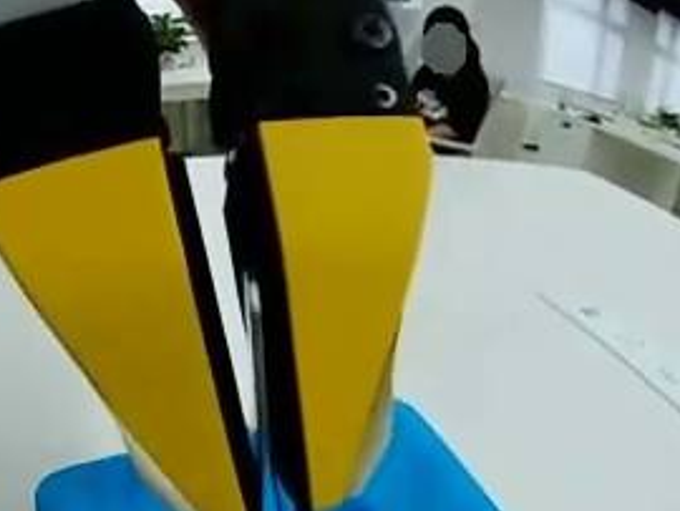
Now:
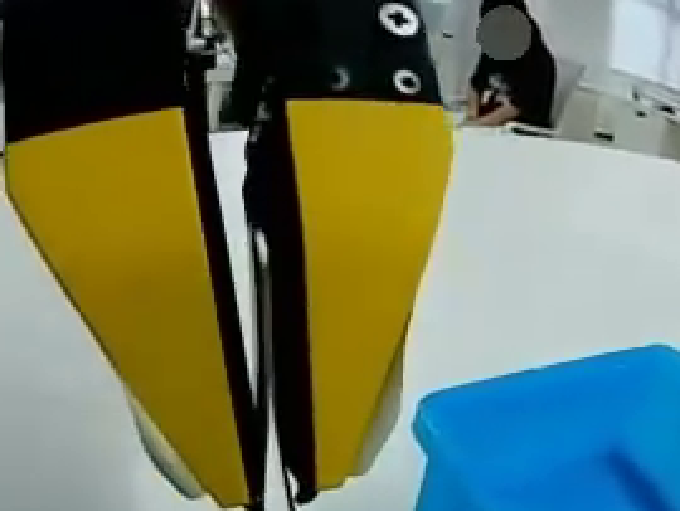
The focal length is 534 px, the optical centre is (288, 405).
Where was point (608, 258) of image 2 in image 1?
[444, 282]
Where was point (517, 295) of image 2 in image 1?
hidden
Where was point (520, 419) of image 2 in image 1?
hidden
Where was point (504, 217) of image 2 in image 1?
hidden
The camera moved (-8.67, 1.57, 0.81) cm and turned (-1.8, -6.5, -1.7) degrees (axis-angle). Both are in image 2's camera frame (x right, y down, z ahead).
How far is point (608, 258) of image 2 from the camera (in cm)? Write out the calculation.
In image 1: (444, 282)
Lens distortion: too large to triangulate
Depth by eye ≈ 34.6 cm
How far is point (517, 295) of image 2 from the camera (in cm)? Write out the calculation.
In image 1: hidden, so can't triangulate
Depth by eye ≈ 29.3 cm
